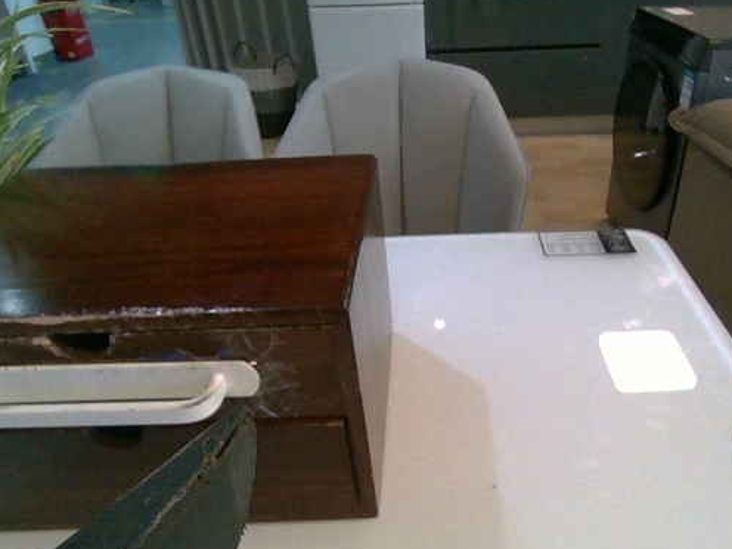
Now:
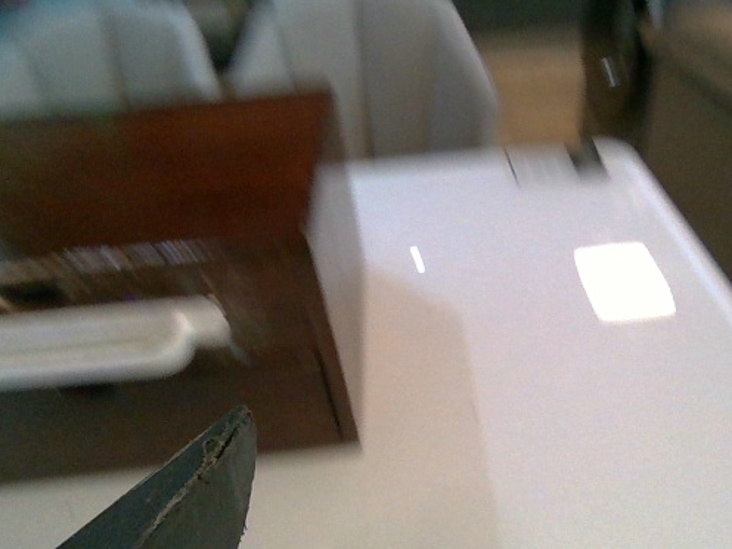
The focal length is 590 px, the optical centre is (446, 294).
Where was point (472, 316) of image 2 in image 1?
[496, 389]
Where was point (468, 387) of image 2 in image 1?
[489, 461]
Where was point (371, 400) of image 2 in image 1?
[391, 468]
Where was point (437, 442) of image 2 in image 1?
[455, 515]
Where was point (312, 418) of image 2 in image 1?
[332, 482]
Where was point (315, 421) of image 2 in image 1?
[335, 485]
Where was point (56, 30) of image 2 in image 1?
[122, 93]
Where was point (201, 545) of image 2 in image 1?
on the gripper
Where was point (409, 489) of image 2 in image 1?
out of view
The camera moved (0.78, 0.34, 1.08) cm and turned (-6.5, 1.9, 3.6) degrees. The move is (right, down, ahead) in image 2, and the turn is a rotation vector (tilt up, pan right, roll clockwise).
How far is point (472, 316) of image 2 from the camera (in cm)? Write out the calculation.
Same point in image 1: (496, 389)
Lens distortion: small
Without the rotation = (496, 389) rotated by (6.5, -1.9, -3.6) degrees = (480, 319)
Shift in x = 480 − 472 = 8 px, too small to triangulate
Depth ≈ 59.1 cm
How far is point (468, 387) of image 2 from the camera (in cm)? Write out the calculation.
Same point in image 1: (489, 461)
Lens distortion: small
Without the rotation = (489, 461) rotated by (6.5, -1.9, -3.6) degrees = (477, 388)
Shift in x = 477 − 468 = 9 px, too small to triangulate
Depth ≈ 51.8 cm
